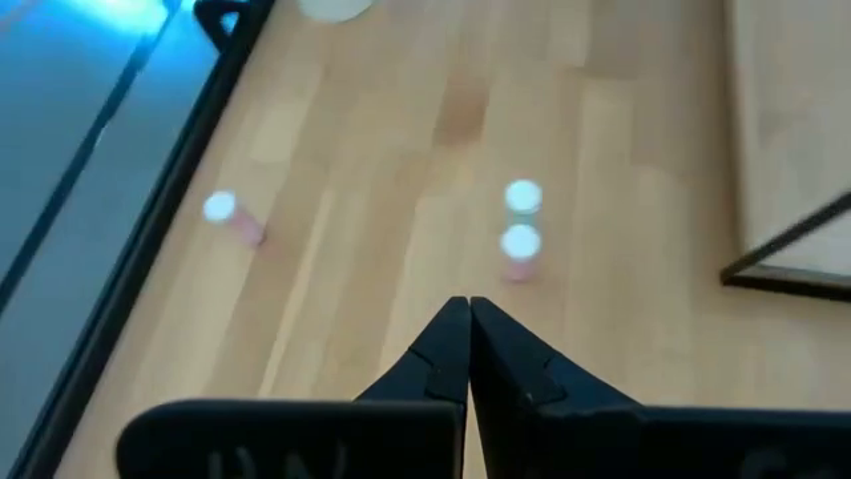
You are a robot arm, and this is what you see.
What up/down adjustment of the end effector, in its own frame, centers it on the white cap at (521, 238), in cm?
down by 4.7
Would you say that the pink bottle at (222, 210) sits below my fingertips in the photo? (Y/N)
N
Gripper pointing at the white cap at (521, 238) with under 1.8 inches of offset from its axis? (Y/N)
N
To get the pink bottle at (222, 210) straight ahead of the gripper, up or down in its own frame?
down
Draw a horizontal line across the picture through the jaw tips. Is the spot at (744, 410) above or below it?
below
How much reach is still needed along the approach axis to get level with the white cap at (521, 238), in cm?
19.7
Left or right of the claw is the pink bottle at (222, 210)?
left
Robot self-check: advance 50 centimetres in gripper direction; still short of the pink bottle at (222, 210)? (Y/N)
N
